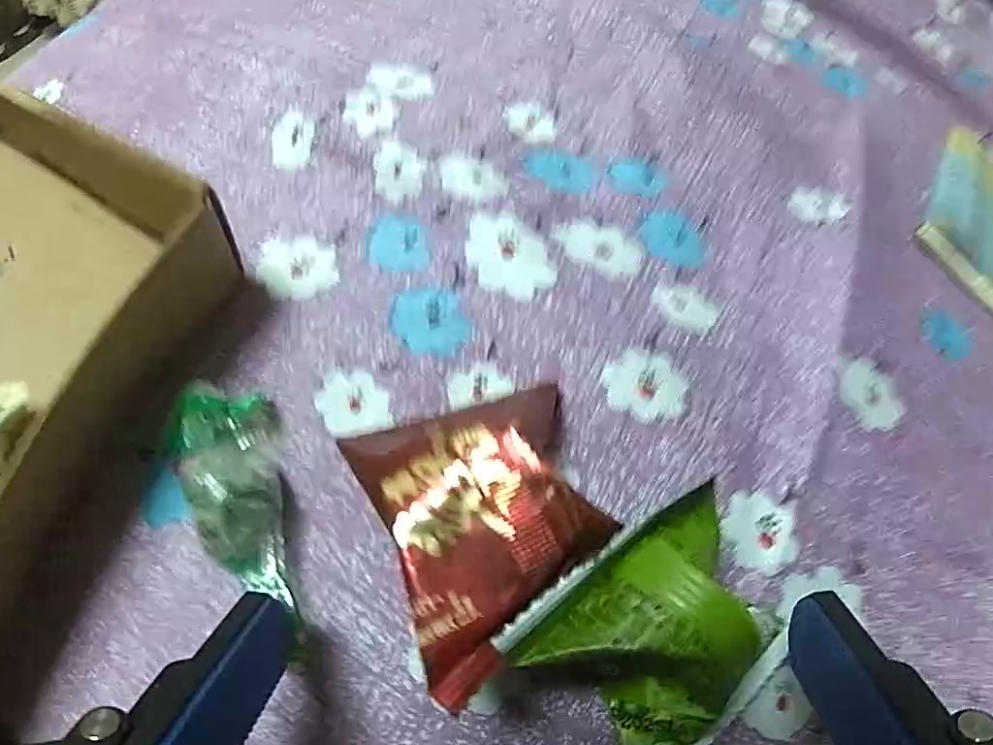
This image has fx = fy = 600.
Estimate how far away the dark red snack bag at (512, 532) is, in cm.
10.7
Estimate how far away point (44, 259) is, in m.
0.142
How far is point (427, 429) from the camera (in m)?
0.119
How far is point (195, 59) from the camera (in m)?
0.181
